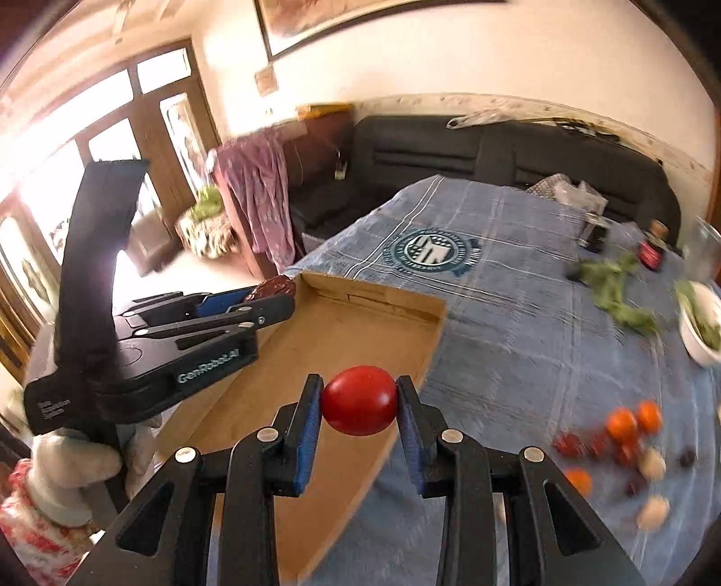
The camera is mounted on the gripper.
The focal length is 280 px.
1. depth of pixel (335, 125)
Its depth is about 148.8 cm.
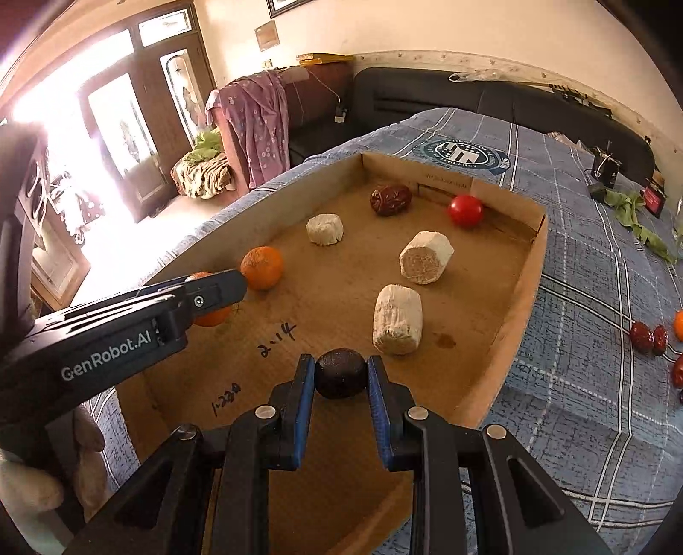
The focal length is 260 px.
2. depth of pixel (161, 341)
Its depth is about 6.5 cm.
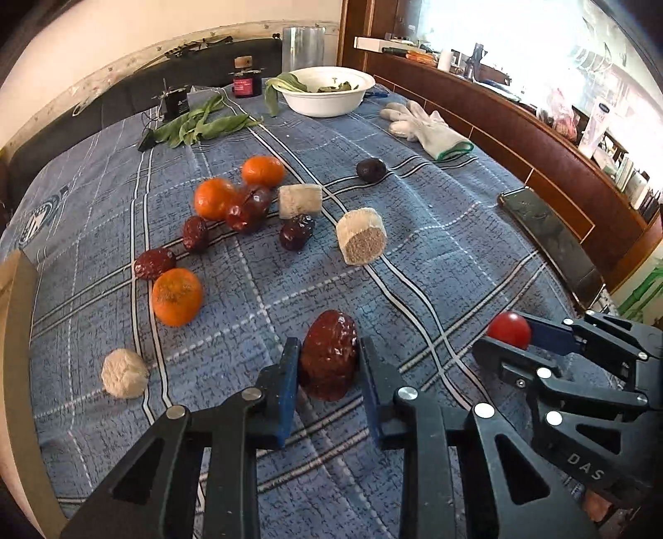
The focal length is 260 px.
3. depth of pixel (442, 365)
Its depth is about 12.6 cm.
